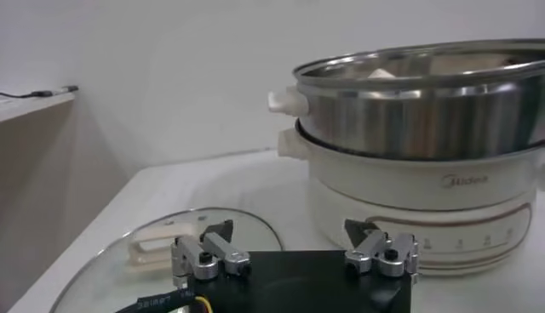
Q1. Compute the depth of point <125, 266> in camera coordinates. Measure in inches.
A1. Close to 14.9 inches.

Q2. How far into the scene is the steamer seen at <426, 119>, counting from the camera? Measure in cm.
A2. Roughly 23.2 centimetres from the viewpoint.

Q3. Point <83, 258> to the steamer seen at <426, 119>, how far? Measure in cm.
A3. roughly 48.3 centimetres

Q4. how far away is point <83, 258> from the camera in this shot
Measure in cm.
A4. Estimated at 41.2 centimetres.

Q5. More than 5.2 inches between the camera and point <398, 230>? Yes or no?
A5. yes

